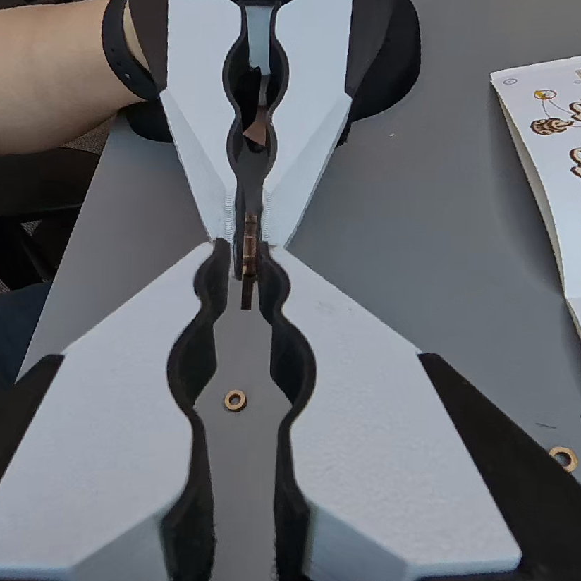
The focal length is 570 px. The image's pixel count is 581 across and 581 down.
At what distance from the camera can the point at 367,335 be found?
0.10m

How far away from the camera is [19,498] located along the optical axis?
0.226 ft

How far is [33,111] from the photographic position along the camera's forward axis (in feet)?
1.21

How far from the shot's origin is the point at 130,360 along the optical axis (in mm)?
92

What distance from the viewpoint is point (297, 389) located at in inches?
4.03

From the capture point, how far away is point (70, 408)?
83 mm
